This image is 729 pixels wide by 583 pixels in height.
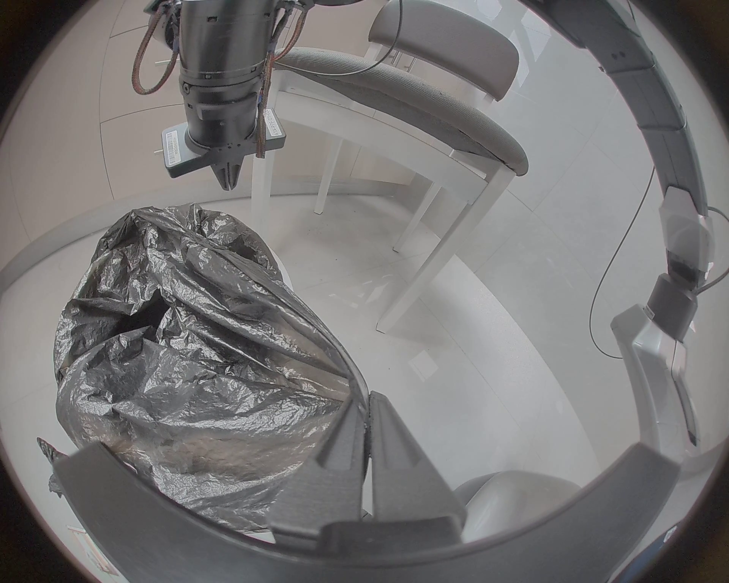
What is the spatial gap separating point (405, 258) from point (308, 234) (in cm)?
36.7

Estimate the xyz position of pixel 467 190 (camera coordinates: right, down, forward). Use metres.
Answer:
(0.139, -0.137, 0.228)

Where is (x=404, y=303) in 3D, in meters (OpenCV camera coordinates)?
(0.082, 0.023, 0.404)

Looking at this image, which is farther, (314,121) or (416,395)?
(416,395)

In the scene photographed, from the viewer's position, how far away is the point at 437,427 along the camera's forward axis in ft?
1.25

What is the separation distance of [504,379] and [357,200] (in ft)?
3.17

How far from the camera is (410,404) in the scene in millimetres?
395

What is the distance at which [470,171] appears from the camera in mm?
208

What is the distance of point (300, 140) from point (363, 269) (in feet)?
1.58

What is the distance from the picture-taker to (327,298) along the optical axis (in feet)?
1.62

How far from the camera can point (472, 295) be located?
2.514 ft

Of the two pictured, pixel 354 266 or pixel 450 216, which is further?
pixel 450 216

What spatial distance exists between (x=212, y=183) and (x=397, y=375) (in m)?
0.79

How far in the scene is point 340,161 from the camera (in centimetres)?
67.9

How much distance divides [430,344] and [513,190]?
29.07 inches

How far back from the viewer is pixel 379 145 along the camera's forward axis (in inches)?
8.51

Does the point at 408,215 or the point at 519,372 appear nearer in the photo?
the point at 519,372

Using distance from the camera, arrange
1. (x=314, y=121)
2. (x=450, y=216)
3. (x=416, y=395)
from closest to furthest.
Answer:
1. (x=314, y=121)
2. (x=416, y=395)
3. (x=450, y=216)

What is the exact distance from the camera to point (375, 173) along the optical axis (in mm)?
822

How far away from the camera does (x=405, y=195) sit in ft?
3.47

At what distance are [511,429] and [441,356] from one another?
1.127 feet

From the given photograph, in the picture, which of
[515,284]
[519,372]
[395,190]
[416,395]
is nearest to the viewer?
[416,395]

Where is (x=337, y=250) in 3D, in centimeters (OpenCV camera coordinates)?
(-8.7, -13.4, 62.3)
